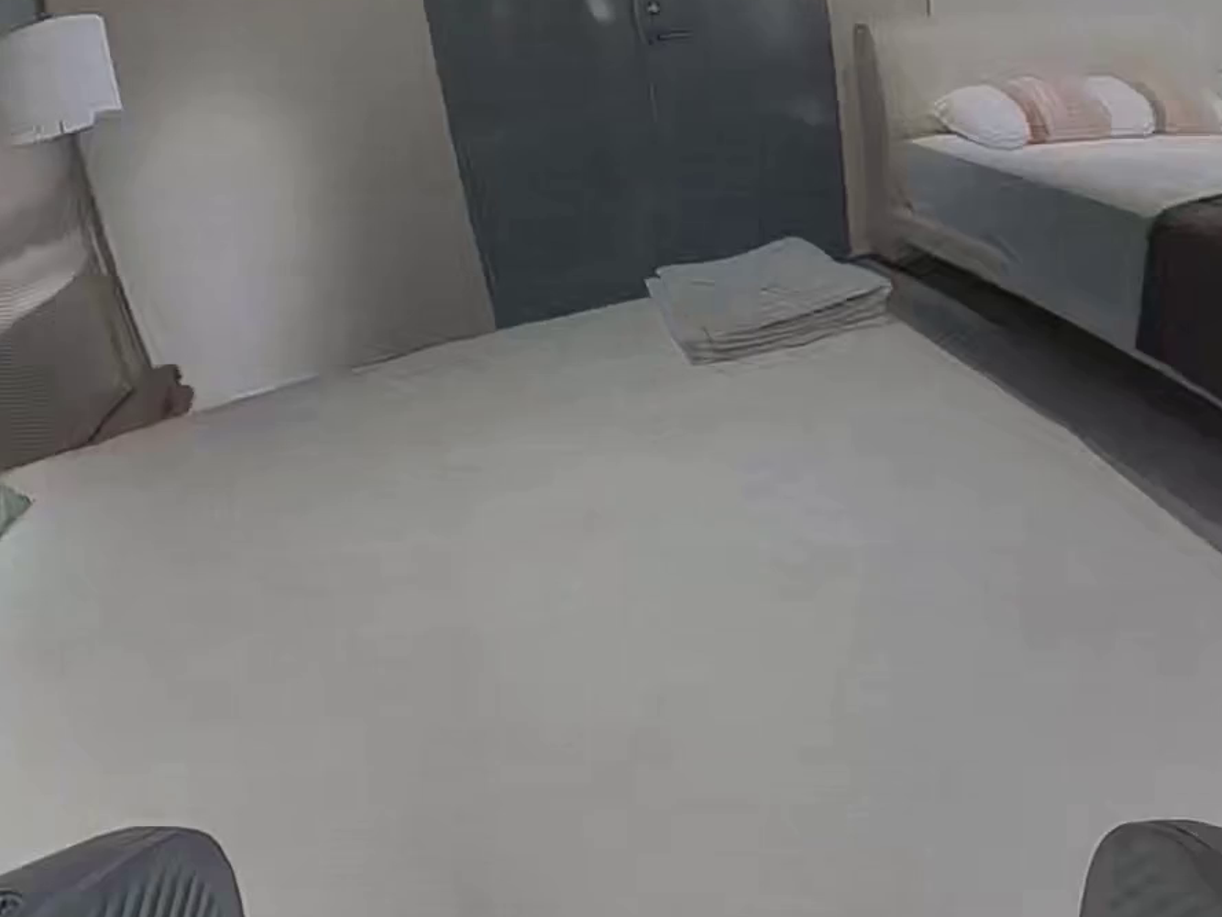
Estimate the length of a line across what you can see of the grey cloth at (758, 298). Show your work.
Physical span ≈ 32.2 cm
Endpoints: (666, 320), (876, 271)
Span in the image = √((876 − 666)² + (320 − 271)²) = 216 px
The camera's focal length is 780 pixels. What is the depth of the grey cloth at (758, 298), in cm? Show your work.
Distance = focal length × physical span ÷ span in the image = 780 × 32.2 ÷ 216 = 116.3 cm
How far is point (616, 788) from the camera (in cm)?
47.5
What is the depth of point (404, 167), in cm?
252.2
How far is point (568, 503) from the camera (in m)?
0.79
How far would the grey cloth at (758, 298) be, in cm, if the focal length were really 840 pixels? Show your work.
Distance = focal length × physical span ÷ span in the image = 840 × 32.2 ÷ 216 = 125.2 cm
